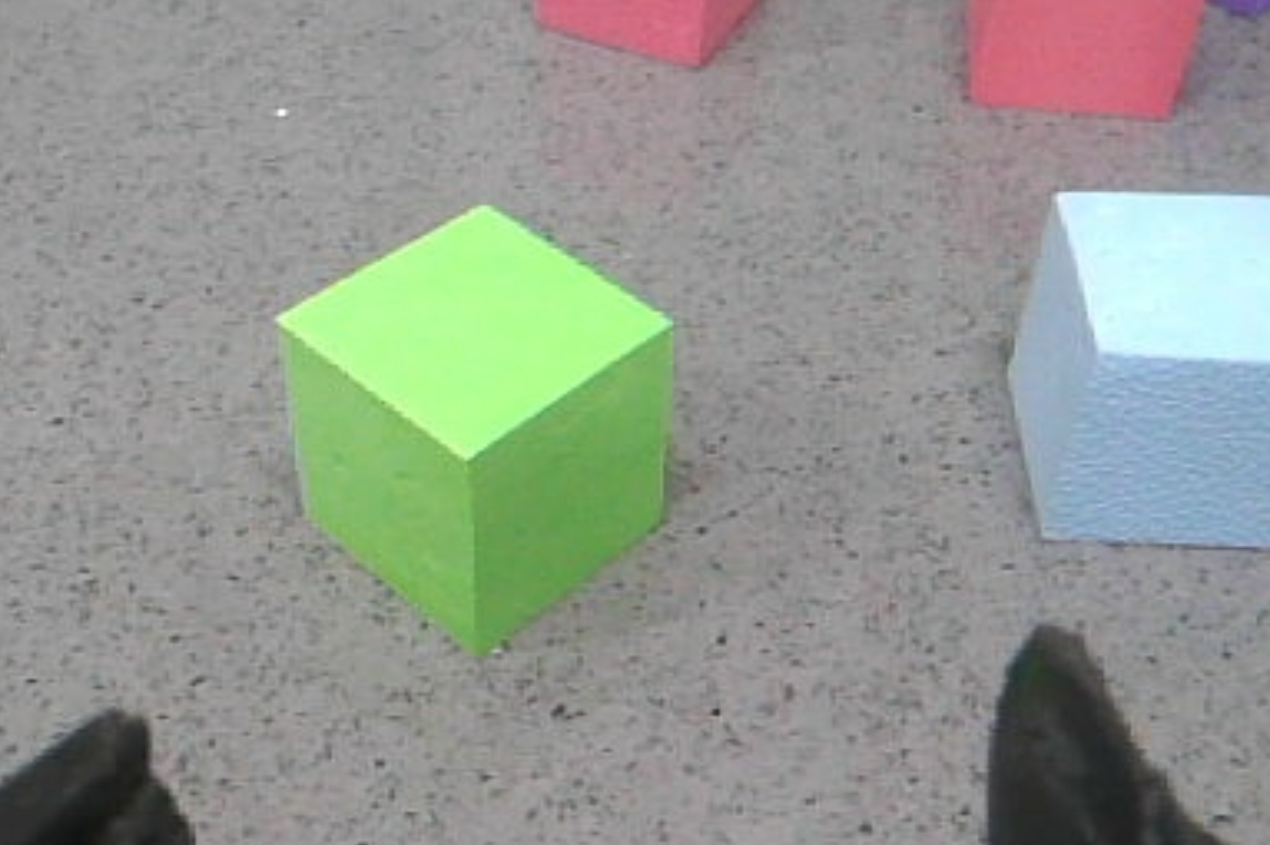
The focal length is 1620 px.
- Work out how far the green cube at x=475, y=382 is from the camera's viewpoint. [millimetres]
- That's 326 millimetres.
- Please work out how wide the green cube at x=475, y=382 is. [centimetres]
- Roughly 8.8 centimetres.
